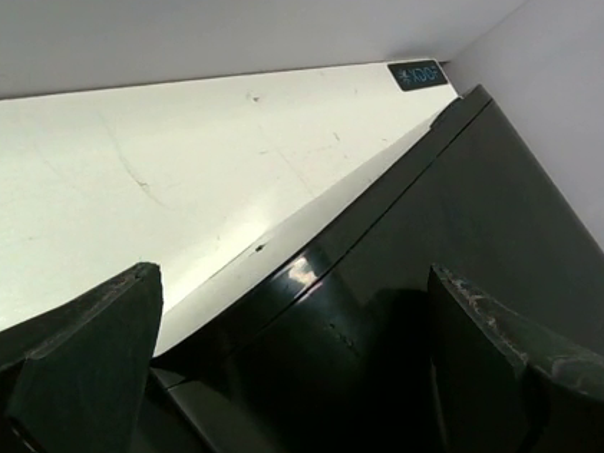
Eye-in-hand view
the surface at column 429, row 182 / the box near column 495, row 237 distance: 3.2cm
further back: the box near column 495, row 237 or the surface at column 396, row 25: the surface at column 396, row 25
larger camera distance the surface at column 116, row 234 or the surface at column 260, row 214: the surface at column 260, row 214
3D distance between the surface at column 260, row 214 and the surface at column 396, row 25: 24.2cm
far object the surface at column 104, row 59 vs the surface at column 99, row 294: the surface at column 104, row 59
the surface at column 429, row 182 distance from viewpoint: 17.3cm
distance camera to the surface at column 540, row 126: 66.7cm
